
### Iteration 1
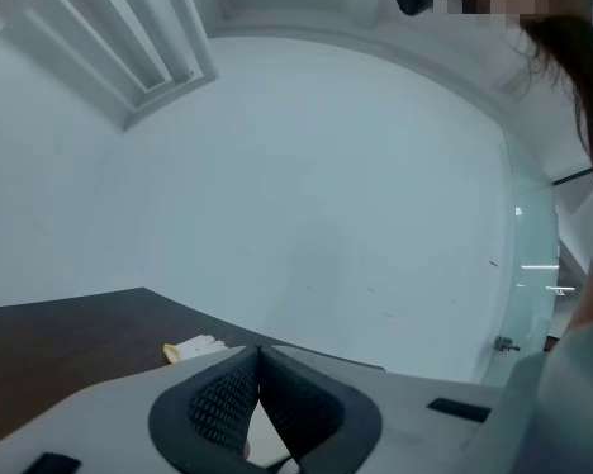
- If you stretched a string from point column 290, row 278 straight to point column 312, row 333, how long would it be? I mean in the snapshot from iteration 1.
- 281 mm.
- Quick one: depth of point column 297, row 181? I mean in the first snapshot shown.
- 921 mm.

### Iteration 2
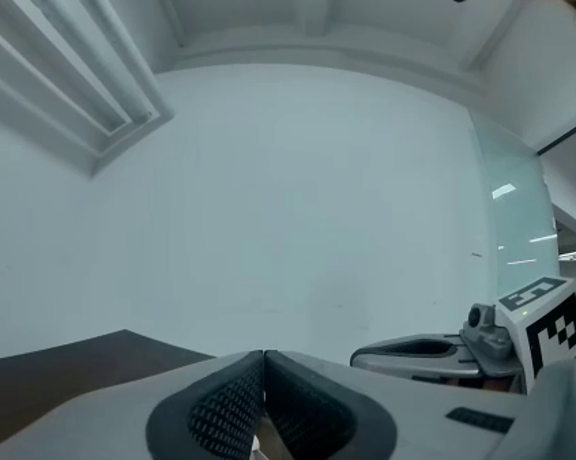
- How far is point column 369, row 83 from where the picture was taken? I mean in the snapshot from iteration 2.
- 1307 mm.
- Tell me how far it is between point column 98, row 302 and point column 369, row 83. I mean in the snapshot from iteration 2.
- 2289 mm.
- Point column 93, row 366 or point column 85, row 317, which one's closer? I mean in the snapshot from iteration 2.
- Point column 93, row 366.
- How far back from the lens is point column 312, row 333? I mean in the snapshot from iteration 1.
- 825 mm.
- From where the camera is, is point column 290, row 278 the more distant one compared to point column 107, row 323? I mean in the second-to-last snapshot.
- Yep.
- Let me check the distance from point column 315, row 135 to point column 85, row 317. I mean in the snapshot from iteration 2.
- 1787 mm.
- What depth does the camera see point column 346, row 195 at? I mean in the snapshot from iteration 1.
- 930 mm.
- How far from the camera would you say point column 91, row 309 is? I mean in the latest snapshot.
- 852 mm.
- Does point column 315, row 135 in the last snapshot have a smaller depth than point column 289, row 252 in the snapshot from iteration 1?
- Nope.
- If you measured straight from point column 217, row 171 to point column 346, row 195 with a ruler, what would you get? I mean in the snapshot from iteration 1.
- 651 mm.
